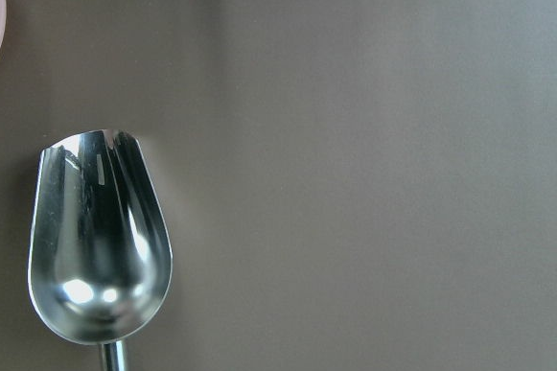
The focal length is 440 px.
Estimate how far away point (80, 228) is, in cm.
31.1
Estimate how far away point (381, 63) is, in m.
0.34
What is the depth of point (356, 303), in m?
0.34
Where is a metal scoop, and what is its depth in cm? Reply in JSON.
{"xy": [102, 240], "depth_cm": 31.2}
